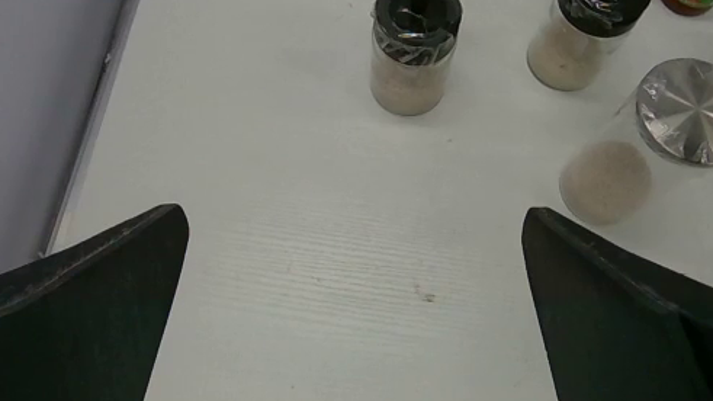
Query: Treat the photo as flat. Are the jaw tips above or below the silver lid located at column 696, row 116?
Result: below
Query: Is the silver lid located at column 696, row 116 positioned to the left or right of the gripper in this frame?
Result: right
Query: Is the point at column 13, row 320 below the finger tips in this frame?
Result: yes
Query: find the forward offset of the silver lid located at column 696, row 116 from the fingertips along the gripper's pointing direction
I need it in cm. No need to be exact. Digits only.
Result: 13
